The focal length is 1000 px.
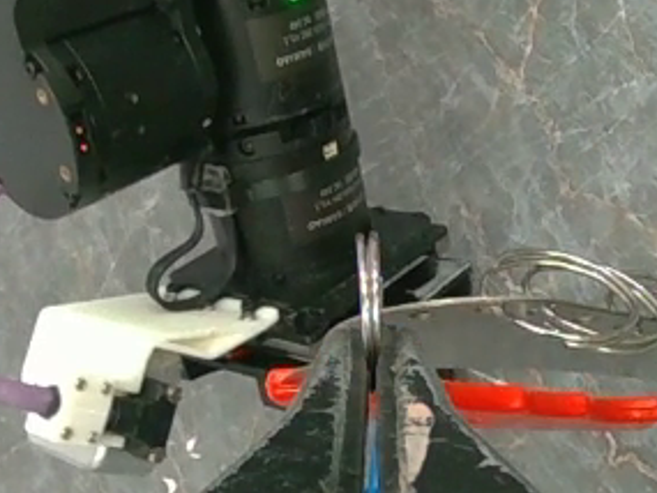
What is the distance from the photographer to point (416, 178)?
0.473 meters

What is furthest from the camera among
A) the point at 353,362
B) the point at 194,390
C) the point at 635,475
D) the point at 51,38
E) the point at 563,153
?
the point at 194,390

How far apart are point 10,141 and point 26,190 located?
0.015 m

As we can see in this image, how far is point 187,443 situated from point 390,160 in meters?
0.184

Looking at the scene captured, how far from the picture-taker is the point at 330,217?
334mm

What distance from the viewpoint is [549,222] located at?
42.4 cm

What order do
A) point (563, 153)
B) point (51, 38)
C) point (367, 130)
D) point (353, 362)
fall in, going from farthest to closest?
point (367, 130), point (563, 153), point (51, 38), point (353, 362)

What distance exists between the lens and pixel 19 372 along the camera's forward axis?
2.067 ft

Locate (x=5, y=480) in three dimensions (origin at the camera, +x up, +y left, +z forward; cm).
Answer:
(-14.2, 19.4, 61.7)

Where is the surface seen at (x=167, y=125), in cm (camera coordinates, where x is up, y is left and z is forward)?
(3.4, 4.5, 28.4)

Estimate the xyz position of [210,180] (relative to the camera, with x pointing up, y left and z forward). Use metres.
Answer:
(0.021, 0.038, 0.326)

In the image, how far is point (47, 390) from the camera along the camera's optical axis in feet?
1.015

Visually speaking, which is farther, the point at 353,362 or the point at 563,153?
the point at 563,153

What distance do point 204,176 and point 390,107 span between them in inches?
7.26

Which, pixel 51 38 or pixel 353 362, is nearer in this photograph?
pixel 353 362

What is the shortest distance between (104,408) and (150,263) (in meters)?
0.278

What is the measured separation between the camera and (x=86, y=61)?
267 millimetres

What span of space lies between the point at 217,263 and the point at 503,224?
14.9cm

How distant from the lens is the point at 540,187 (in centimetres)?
43.1

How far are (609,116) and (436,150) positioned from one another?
0.086m

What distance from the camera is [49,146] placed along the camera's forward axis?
27.0 cm

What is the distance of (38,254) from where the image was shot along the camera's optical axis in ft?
2.104
